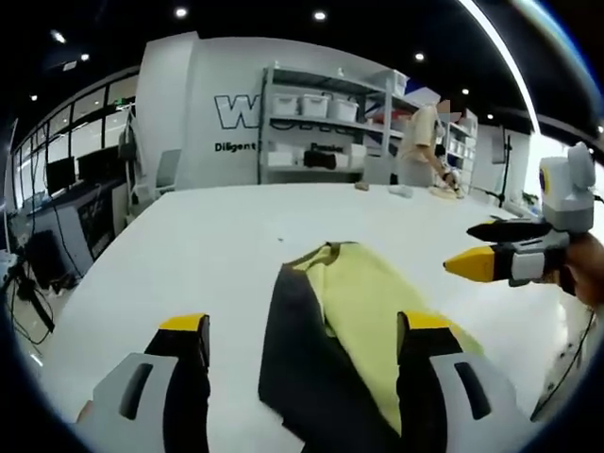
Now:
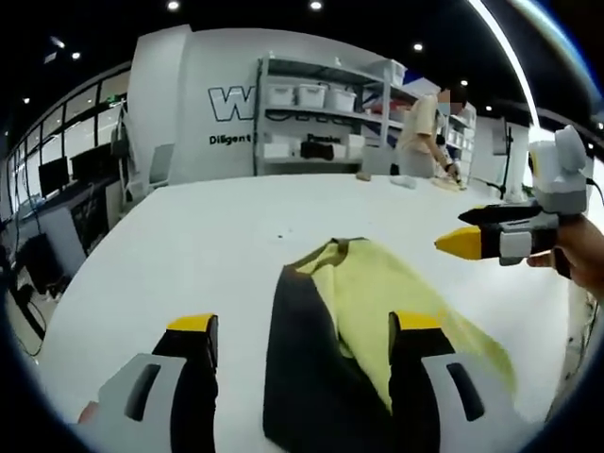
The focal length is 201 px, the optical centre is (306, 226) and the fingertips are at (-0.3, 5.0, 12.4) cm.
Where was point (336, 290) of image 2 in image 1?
[325, 286]
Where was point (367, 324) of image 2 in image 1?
[356, 318]
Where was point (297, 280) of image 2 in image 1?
[294, 277]
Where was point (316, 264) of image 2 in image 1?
[310, 263]
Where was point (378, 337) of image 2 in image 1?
[366, 331]
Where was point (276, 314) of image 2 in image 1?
[275, 305]
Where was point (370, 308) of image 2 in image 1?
[358, 303]
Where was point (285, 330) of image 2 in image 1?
[281, 323]
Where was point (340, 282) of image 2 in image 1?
[329, 279]
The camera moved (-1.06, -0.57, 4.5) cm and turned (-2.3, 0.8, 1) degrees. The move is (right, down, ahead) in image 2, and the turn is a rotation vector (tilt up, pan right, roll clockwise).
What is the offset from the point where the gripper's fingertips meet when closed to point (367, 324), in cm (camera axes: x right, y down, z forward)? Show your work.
In image 1: (356, 318)
Lens distortion: too large to triangulate
Estimated depth ≈ 18.7 cm
Right of the camera ≈ 6.5 cm
Down from the camera ≈ 10.3 cm
Offset = (right, down, depth) - fingertips = (6.5, 10.3, 18.7) - (-0.3, 5.0, 12.4) = (6.8, 5.3, 6.3) cm
Is that point where the fingertips would close? no
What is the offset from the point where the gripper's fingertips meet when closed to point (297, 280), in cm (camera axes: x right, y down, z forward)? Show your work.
In image 1: (294, 277)
Lens distortion: small
With the camera's turn undone = (294, 277) rotated by (2.3, -0.8, -1) degrees = (292, 269)
Parallax in y = 269 - 280 = -11 px
Pixels from centre = 269 - 226 = 43 px
Depth = (focal length · move down - pixels from centre · move ahead) / parallax = (201 · (-0.57) - 43 · 4.5) / (-11) = (-114.57 - 193.5) / (-11) = -308.07 / (-11) = 28.0 cm
Right of the camera ≈ -1.2 cm
Down from the camera ≈ 7.8 cm
Offset = (right, down, depth) - fingertips = (-1.2, 7.8, 28.0) - (-0.3, 5.0, 12.4) = (-0.9, 2.8, 15.6) cm
Is that point where the fingertips would close? no
